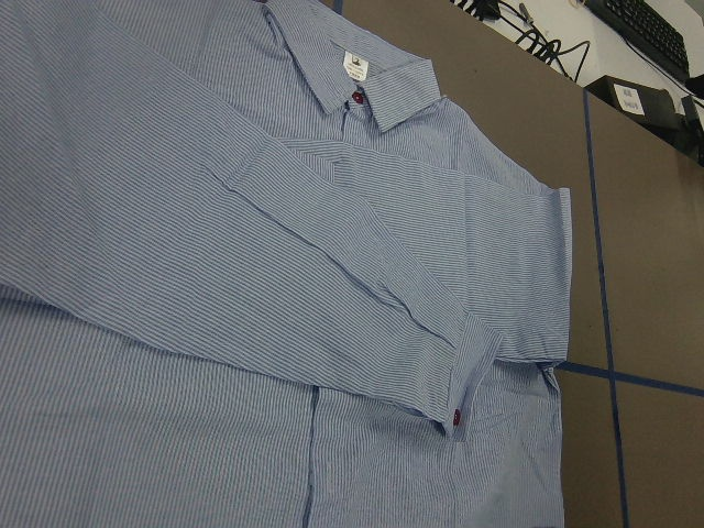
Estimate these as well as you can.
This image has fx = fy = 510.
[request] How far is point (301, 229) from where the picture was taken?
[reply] 39.6 cm from the camera.
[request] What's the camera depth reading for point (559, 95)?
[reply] The depth is 68.2 cm.
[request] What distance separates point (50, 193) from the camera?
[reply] 31.1 cm from the camera.
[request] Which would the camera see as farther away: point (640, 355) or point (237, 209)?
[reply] Point (640, 355) lies farther out.
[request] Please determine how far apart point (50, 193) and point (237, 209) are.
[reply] 12.0 cm
